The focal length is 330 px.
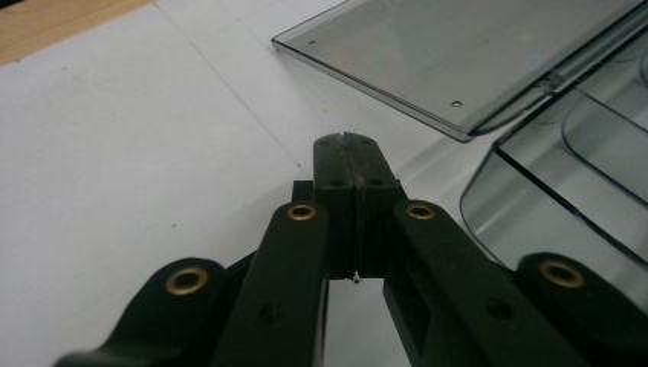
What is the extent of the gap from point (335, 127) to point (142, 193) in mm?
86

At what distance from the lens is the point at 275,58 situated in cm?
17.3

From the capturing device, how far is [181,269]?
6.4 cm

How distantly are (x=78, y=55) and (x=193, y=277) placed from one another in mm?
181

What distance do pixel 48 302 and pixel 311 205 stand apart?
10.6 centimetres

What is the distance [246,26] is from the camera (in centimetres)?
18.6

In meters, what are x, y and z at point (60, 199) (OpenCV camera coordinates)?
(-0.108, 0.007, 0.136)

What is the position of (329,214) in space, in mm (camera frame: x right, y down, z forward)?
(2, 8, 87)

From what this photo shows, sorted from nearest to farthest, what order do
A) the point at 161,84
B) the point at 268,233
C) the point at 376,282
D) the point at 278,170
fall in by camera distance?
1. the point at 268,233
2. the point at 376,282
3. the point at 278,170
4. the point at 161,84

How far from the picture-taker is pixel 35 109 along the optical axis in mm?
160

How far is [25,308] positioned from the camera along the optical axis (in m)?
0.115

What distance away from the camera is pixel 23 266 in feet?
0.400

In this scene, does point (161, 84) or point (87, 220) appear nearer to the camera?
point (87, 220)

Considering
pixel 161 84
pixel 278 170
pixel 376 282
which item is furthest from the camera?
pixel 161 84

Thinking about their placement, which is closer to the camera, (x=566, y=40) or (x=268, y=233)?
(x=268, y=233)

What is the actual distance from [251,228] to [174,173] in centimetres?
4.3

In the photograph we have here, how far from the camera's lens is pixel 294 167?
5.51 inches

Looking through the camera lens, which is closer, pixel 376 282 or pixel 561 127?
pixel 376 282

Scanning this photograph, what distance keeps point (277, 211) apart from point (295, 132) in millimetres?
75

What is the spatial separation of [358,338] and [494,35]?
16.7cm

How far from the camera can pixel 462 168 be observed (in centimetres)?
13.7

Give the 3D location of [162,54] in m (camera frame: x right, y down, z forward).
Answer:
(-0.086, -0.070, 0.178)

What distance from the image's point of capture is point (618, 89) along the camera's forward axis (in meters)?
0.150
